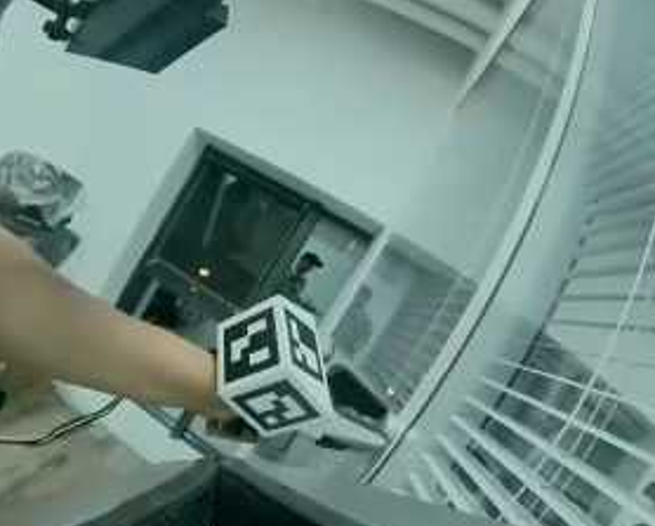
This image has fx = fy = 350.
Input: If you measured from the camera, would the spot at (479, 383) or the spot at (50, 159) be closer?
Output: The spot at (479, 383)
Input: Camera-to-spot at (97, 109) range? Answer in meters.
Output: 1.95 m
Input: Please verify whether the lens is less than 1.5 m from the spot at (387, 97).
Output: No
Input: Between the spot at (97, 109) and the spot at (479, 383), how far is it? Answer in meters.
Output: 2.57 m
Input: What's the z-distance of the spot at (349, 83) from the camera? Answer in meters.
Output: 2.04 m
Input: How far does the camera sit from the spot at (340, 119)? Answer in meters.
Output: 2.03 m
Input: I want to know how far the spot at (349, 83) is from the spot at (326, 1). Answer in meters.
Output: 0.64 m
